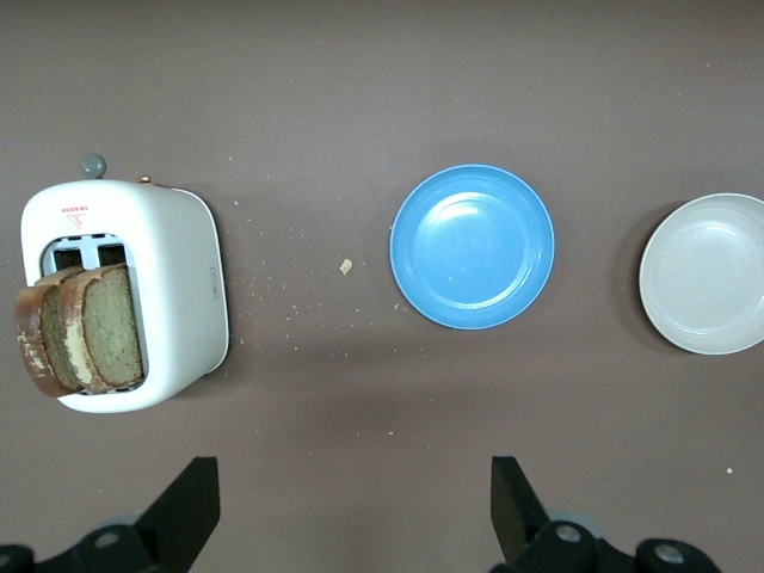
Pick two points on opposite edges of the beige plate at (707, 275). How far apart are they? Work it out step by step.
Real size ~ 19.3 cm
Edge pixels: (700, 197), (700, 353)
Size in pixels = 353 - 197 = 156 px
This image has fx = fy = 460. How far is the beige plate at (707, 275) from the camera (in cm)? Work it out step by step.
Distance = focal length * real size / size in pixels = 460 * 19.3 / 156 = 56.9 cm
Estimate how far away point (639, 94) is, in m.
0.56
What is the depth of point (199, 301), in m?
0.50
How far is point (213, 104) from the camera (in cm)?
56.3
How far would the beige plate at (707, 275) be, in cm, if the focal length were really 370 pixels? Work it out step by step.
Distance = focal length * real size / size in pixels = 370 * 19.3 / 156 = 45.8 cm
